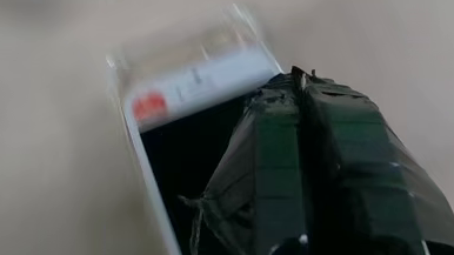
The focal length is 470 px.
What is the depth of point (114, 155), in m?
0.159
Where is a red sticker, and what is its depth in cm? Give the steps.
Pixel: (151, 106)
Opposite edges: (132, 108), (166, 102)
Apparent size = √((166 − 132)² + (108 − 102)²) = 35 px
Physical size ≈ 1.3 cm
Depth = focal length × physical size / apparent size = 470 × 1.3 / 35 = 17.5 cm
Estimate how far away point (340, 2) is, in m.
0.189
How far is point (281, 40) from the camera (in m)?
0.180
